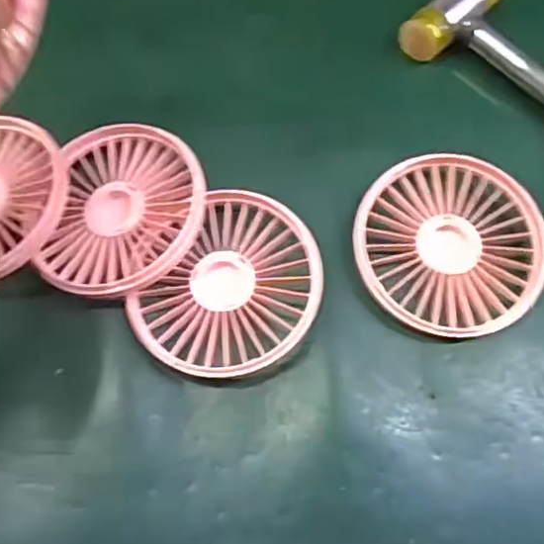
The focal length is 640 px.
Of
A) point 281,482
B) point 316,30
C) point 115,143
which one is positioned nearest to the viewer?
point 281,482

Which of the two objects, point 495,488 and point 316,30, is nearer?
point 495,488

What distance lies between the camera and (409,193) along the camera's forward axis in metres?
0.32

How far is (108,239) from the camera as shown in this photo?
29.9 cm

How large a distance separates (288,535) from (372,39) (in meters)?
0.26

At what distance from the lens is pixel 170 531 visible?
27.2 cm

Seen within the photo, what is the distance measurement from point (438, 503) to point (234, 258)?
140 millimetres

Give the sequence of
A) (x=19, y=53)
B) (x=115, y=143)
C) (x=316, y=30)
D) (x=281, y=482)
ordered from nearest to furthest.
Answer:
1. (x=19, y=53)
2. (x=281, y=482)
3. (x=115, y=143)
4. (x=316, y=30)

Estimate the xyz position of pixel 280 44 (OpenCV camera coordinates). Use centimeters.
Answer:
(0.4, -12.8, 35.9)

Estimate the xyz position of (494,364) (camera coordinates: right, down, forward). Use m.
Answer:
(0.103, 0.043, 0.308)

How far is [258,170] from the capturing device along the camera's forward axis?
0.32 m

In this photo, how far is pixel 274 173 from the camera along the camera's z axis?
0.32 metres

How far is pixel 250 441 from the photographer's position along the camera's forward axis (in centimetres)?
28.8

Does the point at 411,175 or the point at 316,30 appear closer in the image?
the point at 411,175

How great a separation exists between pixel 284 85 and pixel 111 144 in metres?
0.10

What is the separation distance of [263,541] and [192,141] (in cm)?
19.0

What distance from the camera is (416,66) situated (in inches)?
14.05

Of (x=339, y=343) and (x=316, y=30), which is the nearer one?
(x=339, y=343)

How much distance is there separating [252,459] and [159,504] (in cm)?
4.4

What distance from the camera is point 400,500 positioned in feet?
0.94

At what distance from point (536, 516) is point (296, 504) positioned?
103 millimetres

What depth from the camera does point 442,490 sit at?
0.29 meters

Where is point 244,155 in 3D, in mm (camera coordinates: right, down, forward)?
(-14, -59, 324)
